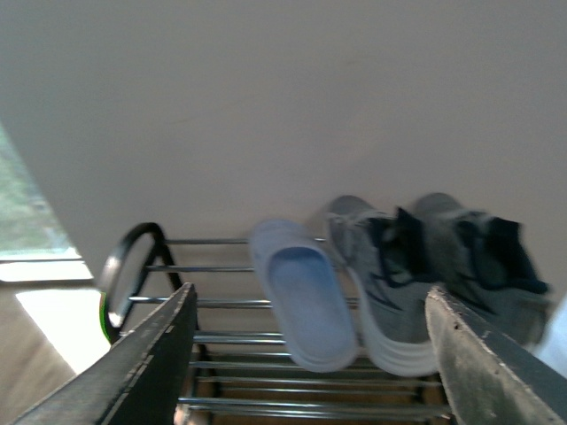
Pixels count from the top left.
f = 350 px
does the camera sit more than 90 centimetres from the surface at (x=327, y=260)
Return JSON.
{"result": false}

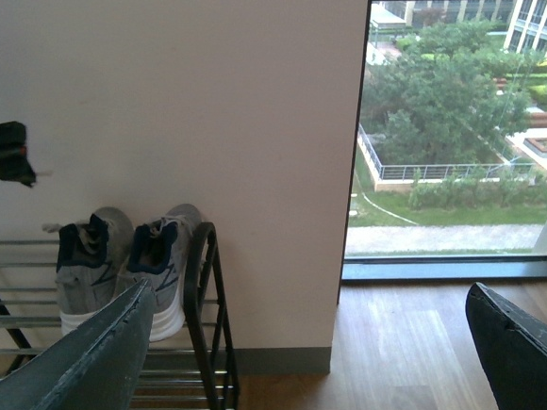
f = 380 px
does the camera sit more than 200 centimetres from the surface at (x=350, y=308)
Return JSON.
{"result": false}

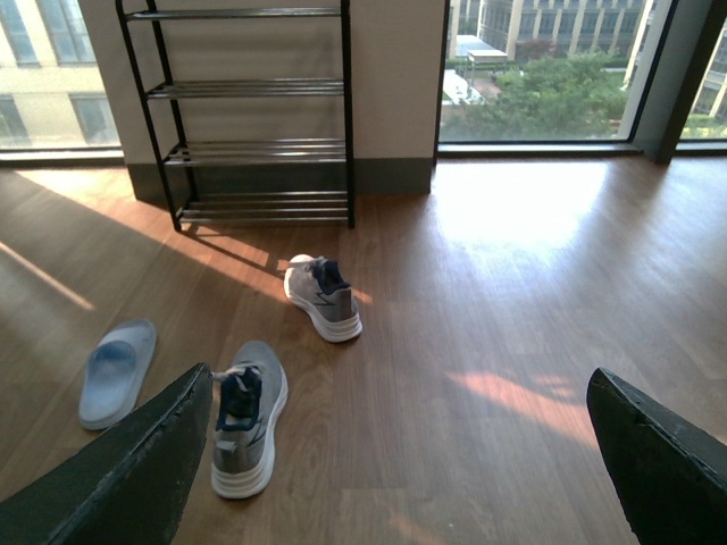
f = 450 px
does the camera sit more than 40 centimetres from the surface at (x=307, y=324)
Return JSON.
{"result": true}

